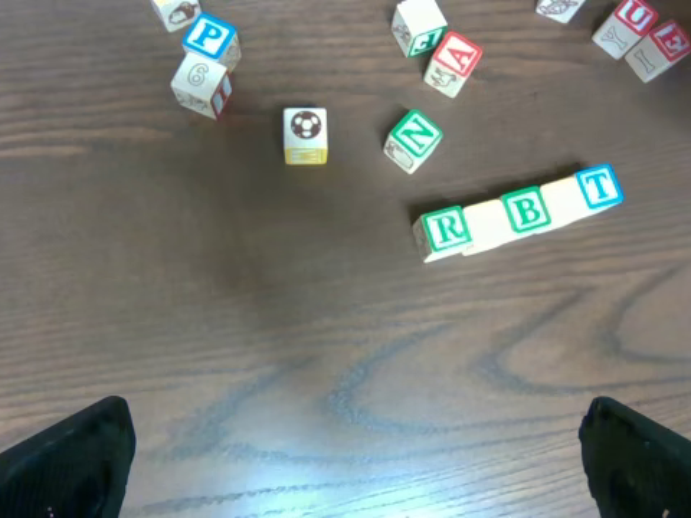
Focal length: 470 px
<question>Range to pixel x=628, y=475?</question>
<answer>0.075 meters or so.</answer>
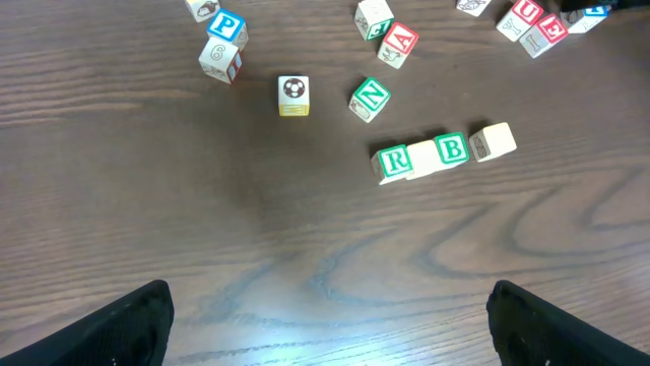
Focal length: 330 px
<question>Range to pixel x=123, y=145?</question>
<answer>0.328 meters or so.</answer>
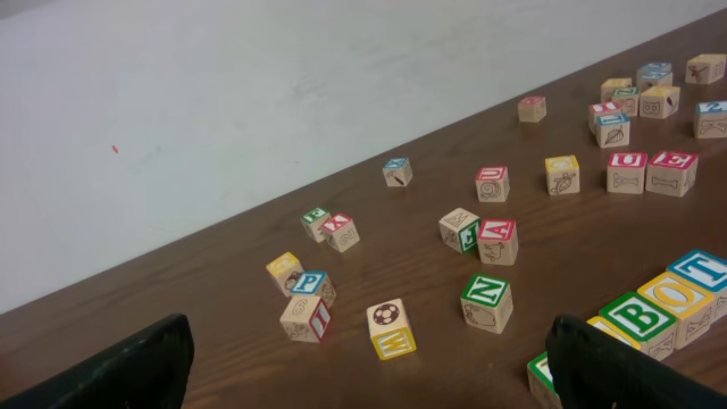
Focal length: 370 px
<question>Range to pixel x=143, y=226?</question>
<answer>0.583 meters or so.</answer>
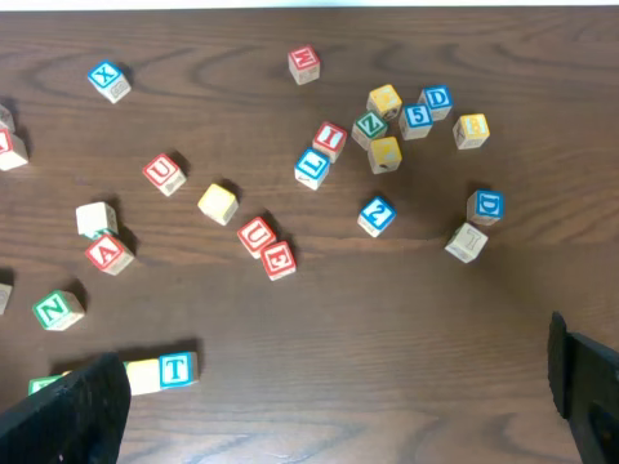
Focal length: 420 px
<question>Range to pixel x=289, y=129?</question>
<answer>0.519 meters or so.</answer>
